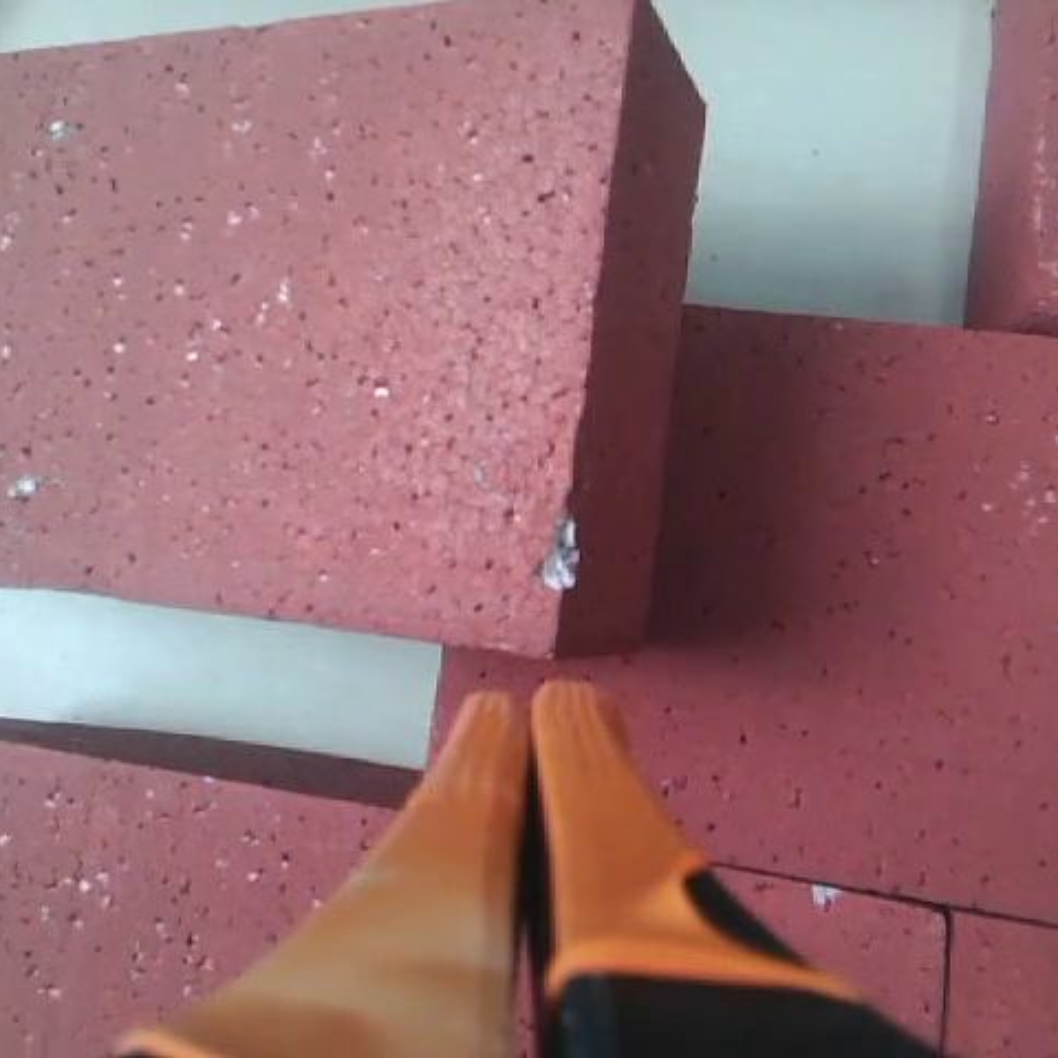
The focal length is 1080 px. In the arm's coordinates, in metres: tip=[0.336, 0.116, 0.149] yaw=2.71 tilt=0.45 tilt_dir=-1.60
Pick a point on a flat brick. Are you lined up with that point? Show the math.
Flat brick: pixel (940, 596)
Where the gripper would land: (621, 662)
Error right in the picture ≈ 0.066 m
Error up in the picture ≈ 0.015 m
Picture right, in the arm's axes = (cos(yaw), sin(yaw)) = (cos(2.71), sin(2.71)) = (-0.908, 0.418)
Picture up, in the arm's axes = (-sin(yaw), cos(yaw)) = (-0.418, -0.908)
Move = error right × picture right + error up × picture up = 0.066 × (-0.908, 0.418) + 0.015 × (-0.418, -0.908) = (-0.066, 0.014) m
New position = tip + move = (0.336, 0.116) + (-0.066, 0.014) = (0.270, 0.130) m
Distance to move = √((-0.066)² + 0.014²) = 0.067 m
Lined up (within 0.02 m)? 0.067 ≥ 0.02, so no
